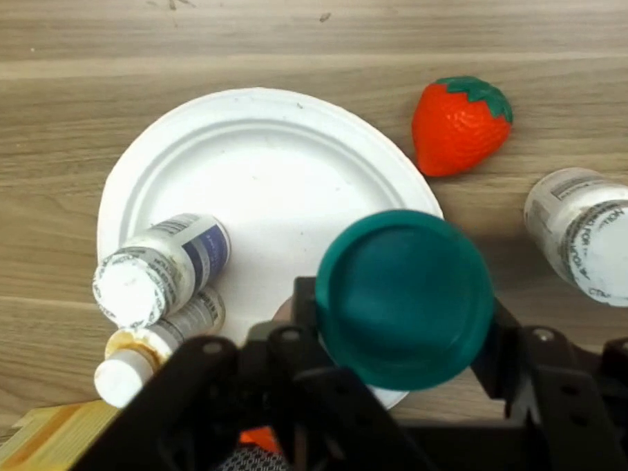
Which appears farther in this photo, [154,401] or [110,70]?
[110,70]

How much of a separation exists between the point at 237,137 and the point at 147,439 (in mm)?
222

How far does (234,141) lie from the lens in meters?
0.29

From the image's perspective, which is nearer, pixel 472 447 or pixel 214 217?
pixel 472 447

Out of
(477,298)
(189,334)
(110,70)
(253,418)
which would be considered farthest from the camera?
(110,70)

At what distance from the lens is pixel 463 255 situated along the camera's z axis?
0.481 feet

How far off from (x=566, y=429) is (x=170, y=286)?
7.68 inches

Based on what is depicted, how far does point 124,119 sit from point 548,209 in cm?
24.5

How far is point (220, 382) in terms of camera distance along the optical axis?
0.352 feet

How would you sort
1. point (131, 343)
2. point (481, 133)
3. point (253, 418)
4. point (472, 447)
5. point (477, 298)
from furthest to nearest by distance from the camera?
point (131, 343) > point (481, 133) > point (477, 298) > point (253, 418) > point (472, 447)

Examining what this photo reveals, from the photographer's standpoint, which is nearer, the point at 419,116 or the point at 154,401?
the point at 154,401

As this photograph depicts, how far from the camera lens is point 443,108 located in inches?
9.32

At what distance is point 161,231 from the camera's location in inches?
10.52

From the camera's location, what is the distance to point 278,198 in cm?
30.3

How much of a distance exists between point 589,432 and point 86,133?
0.32m

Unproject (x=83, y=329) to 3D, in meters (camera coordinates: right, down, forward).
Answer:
(-0.167, 0.068, 0.362)

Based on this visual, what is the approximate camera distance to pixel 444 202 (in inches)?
11.26

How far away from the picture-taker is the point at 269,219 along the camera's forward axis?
30.8cm

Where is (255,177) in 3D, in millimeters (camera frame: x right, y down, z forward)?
(-35, -35, 302)

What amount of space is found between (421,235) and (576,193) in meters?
0.11

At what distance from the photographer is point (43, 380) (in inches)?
15.09

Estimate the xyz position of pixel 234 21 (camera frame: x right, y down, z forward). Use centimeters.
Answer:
(-4.5, -12.0, 28.3)

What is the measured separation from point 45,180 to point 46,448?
176 millimetres
